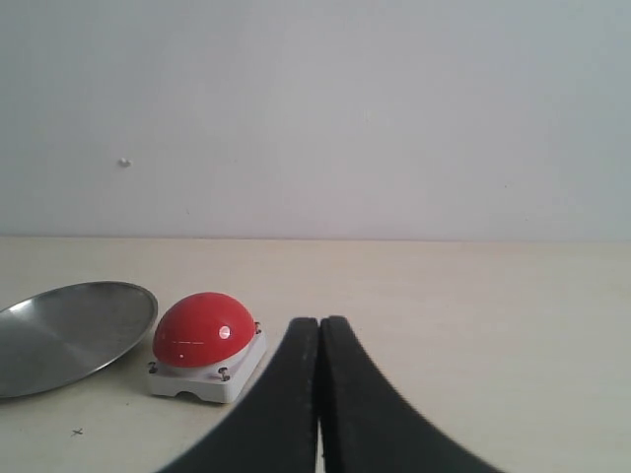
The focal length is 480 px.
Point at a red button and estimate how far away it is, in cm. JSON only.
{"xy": [207, 327], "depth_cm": 42.2}
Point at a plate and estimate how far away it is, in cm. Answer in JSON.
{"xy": [66, 332], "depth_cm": 53.8}
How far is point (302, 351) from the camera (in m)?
0.10
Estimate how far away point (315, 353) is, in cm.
9.7
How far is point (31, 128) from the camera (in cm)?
74.5
